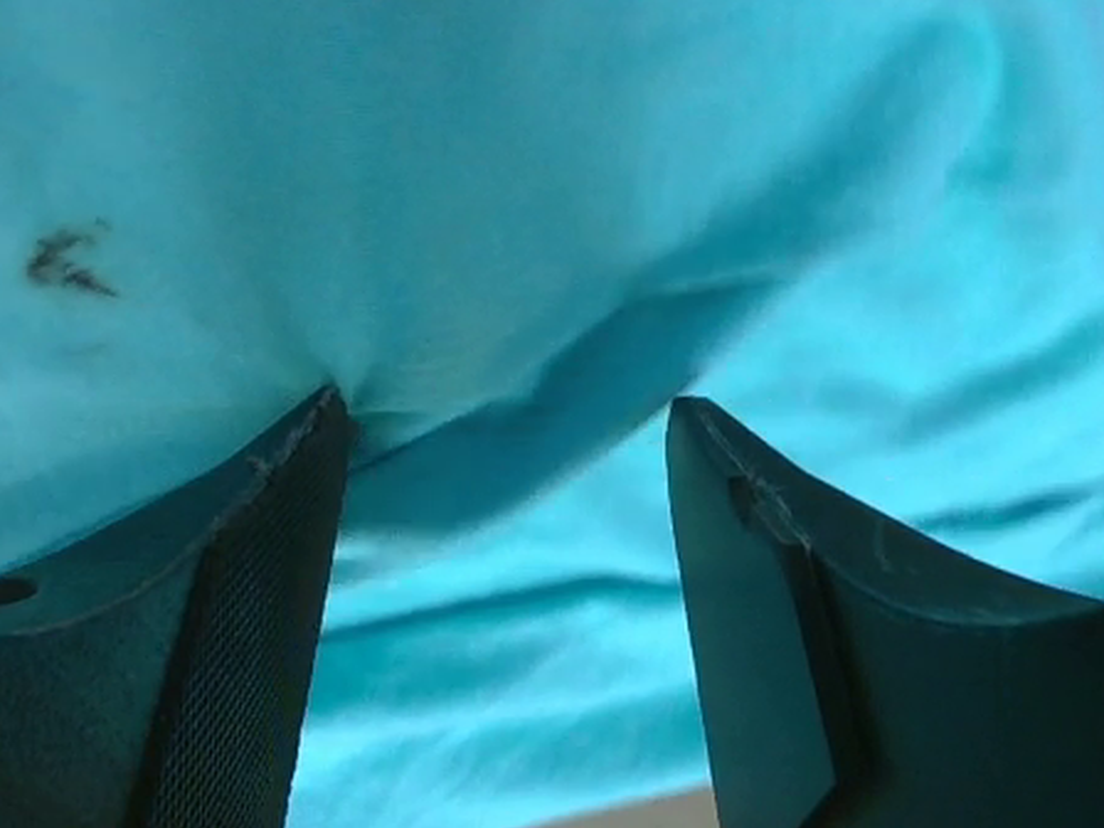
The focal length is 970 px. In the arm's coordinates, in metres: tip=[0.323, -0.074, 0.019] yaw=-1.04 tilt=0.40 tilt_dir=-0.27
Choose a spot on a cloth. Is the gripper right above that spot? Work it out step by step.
Cloth: pixel (526, 67)
Spot straight below the gripper: (501, 388)
Offset right in the image ≈ 0.005 m
Offset up in the image ≈ 0.052 m
Image right, in the arm's axes = (cos(yaw), sin(yaw)) = (cos(-1.04), sin(-1.04)) = (0.506, -0.862)
Image up, in the arm's axes = (-sin(yaw), cos(yaw)) = (0.862, 0.506)
Move = offset right × image right + offset up × image up = 0.005 × (0.506, -0.862) + 0.052 × (0.862, 0.506) = (0.047, 0.022) m
Target = tip + move = (0.323, -0.074) + (0.047, 0.022) = (0.370, -0.052) m
Distance to move = √(0.047² + 0.022²) = 0.052 m
Lined up (within 0.02 m)? 0.052 ≥ 0.02, so no
